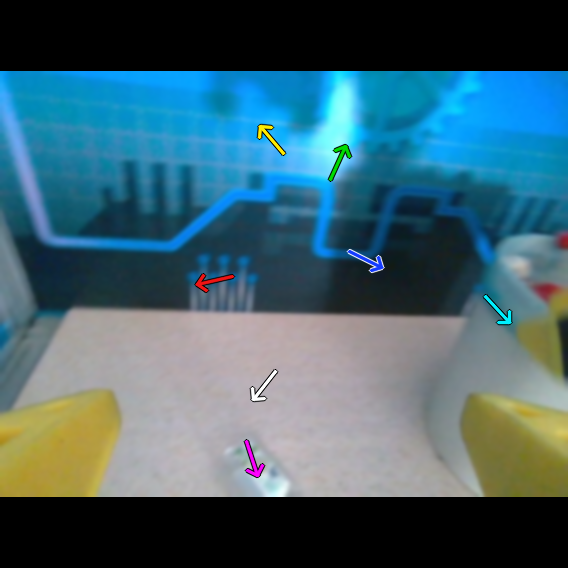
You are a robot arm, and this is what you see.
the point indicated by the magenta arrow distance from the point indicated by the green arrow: 49 centimetres
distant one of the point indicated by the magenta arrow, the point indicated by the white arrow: The point indicated by the white arrow
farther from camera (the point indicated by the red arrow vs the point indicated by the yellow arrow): The point indicated by the red arrow
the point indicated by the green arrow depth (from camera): 55 centimetres
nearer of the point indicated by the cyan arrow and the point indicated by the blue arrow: The point indicated by the cyan arrow
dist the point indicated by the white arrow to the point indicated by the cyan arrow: 37 centimetres
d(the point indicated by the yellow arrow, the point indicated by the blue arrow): 36 centimetres
